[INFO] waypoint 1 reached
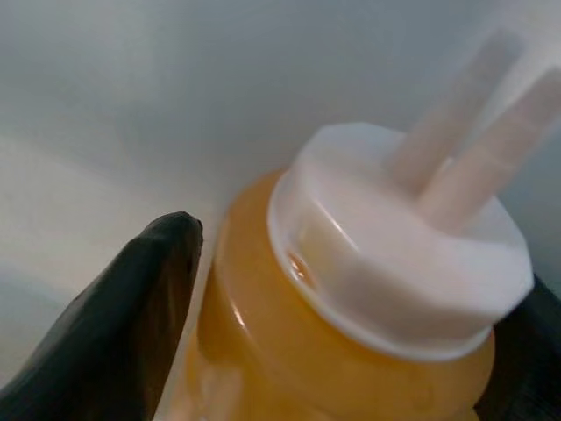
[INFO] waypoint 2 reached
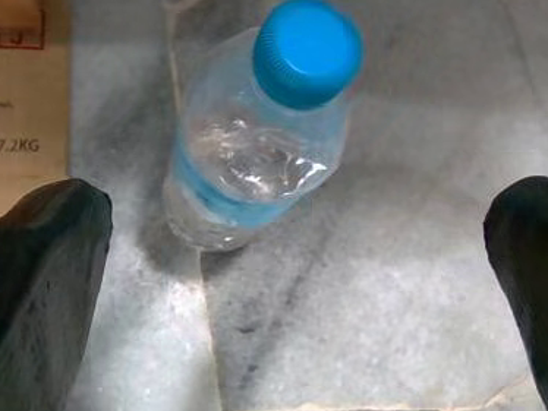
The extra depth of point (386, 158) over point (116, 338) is 7.2 cm.
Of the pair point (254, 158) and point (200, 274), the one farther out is point (200, 274).
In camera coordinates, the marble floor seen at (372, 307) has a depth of 42.3 cm.
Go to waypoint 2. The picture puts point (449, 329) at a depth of 43.3 cm.
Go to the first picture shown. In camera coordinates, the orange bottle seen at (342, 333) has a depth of 5.7 cm.
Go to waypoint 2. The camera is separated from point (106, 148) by 38.5 cm.
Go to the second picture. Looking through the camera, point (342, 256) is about 42.5 cm away.
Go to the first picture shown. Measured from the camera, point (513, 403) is 6.5 cm away.
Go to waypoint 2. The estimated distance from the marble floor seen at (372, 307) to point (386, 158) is 11.1 cm.
